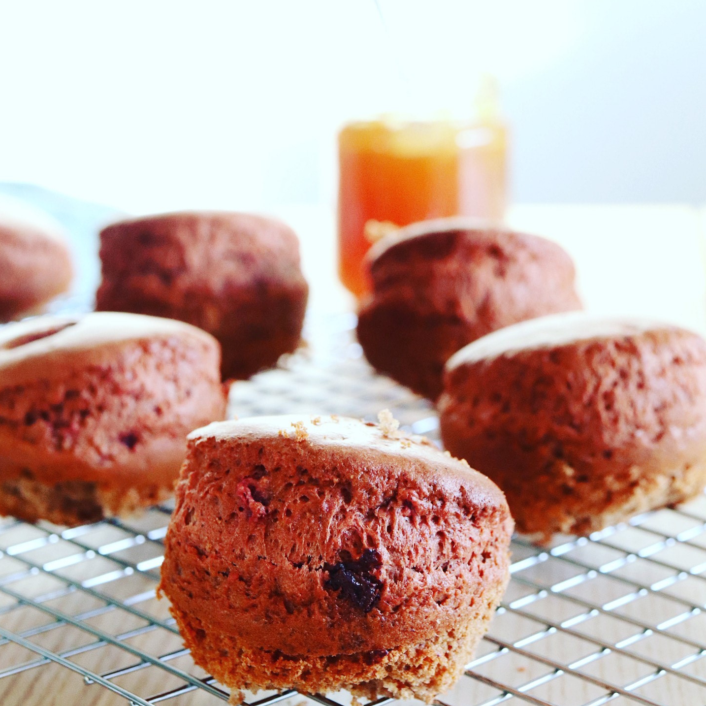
Measured side to side, is the reddish-brown scone at (332,556) larger than 4.3cm? True or false?
Answer:
true
Which has the larger distance to the camera, the reddish-brown scone at (332,556) or the honey jar at (413,180)?
Answer:
the honey jar
